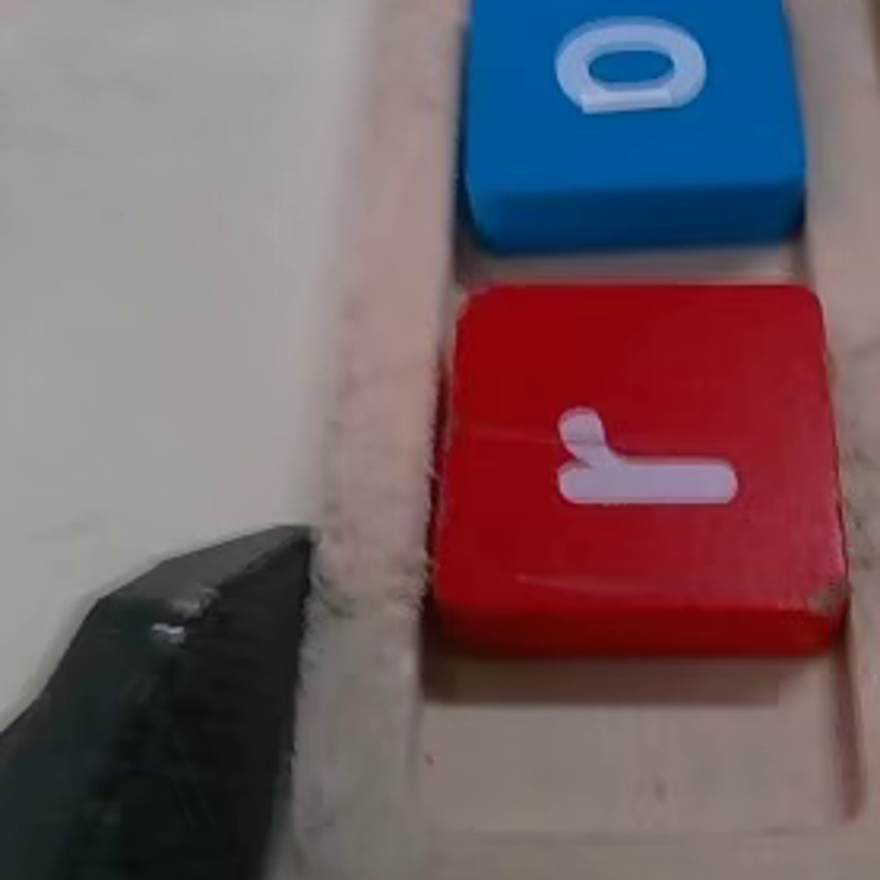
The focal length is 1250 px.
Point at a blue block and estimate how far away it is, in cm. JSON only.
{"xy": [628, 90], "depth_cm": 10.7}
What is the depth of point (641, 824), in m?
0.083
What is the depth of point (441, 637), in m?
0.090
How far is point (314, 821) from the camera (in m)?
0.082
